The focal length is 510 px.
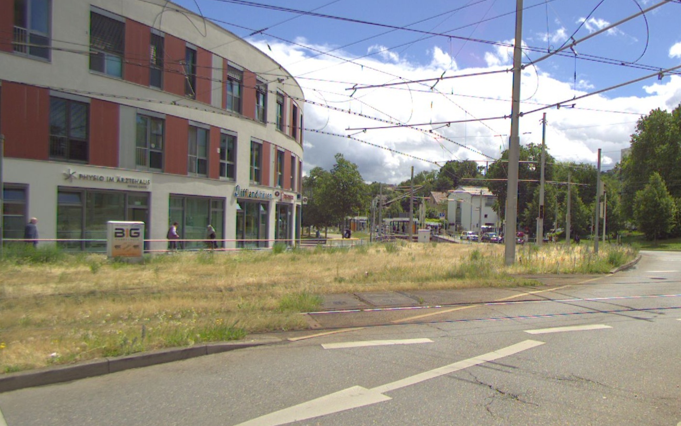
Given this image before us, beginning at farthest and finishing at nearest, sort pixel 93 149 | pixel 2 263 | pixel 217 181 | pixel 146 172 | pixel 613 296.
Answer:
pixel 217 181 → pixel 146 172 → pixel 93 149 → pixel 2 263 → pixel 613 296

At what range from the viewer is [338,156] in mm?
47709

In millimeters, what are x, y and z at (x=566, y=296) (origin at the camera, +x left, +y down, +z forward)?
(-4790, 1714, 10351)

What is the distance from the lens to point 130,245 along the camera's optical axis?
19.0 meters

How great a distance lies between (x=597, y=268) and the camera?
15971 millimetres

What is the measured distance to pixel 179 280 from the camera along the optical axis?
13.8 meters

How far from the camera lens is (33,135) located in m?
23.1

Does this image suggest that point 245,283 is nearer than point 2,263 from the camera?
Yes

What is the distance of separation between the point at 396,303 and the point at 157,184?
20.9 metres

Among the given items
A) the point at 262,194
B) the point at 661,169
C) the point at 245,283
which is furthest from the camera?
the point at 661,169

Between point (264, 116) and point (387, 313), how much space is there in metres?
29.3

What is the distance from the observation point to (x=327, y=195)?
46448 millimetres

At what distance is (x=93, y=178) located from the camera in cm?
2502

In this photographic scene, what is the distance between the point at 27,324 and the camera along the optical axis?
27.5 feet

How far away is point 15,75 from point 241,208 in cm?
1409

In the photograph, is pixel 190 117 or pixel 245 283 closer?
pixel 245 283

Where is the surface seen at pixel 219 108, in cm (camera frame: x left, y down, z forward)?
(696, -589, 3142)

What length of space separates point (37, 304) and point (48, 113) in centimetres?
1726

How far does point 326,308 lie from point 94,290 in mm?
5445

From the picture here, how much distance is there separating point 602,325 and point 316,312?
14.9 feet

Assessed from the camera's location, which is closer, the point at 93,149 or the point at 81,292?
the point at 81,292

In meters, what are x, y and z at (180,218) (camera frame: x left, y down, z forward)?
(8.55, 0.28, 29.12)

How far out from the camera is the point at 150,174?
27.3m
